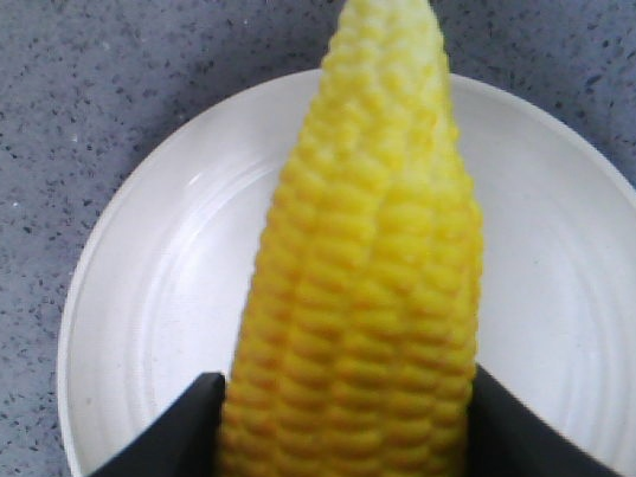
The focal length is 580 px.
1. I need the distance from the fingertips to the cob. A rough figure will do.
3 centimeters
